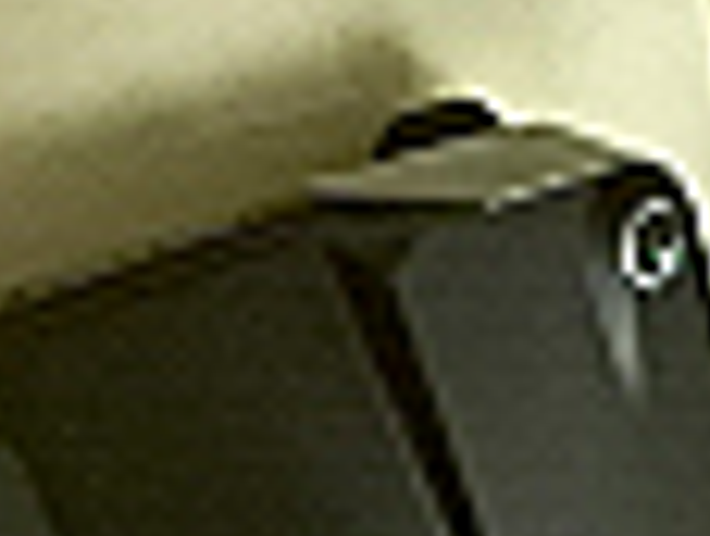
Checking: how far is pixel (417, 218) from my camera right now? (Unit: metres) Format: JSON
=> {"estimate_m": 0.63}
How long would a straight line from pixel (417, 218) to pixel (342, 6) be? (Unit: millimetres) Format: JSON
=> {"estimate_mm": 312}
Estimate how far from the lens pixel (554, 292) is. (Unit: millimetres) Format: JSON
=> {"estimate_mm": 643}
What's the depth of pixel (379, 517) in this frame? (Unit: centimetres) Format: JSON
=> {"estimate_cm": 62}
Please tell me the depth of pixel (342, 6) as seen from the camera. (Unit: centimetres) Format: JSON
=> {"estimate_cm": 89}
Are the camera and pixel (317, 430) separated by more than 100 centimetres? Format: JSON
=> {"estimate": false}
